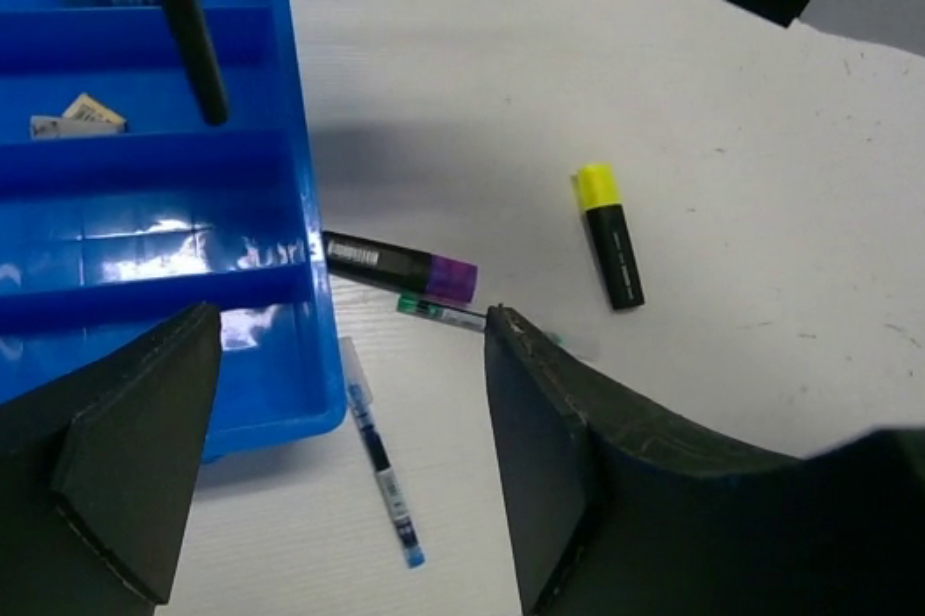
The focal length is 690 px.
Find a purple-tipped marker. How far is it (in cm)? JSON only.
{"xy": [397, 265], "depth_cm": 44.4}
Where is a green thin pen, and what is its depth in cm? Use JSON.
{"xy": [467, 318], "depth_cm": 45.0}
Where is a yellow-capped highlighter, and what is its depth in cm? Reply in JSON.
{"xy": [608, 232], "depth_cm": 48.2}
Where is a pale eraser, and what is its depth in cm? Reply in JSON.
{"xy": [76, 109], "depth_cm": 42.3}
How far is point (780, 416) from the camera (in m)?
0.487
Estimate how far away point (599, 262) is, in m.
0.490
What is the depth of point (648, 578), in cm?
6.2
